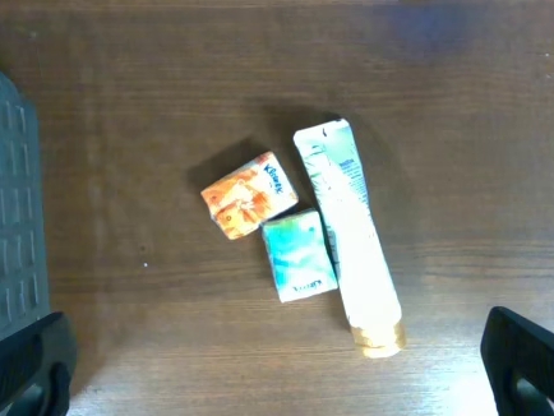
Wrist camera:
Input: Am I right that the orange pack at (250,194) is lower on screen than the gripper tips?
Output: no
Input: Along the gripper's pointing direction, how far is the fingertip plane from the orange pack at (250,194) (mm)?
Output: 261 mm
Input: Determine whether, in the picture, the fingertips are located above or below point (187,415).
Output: above
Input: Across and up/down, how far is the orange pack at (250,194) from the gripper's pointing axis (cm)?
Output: 2.8 cm left, 9.8 cm down
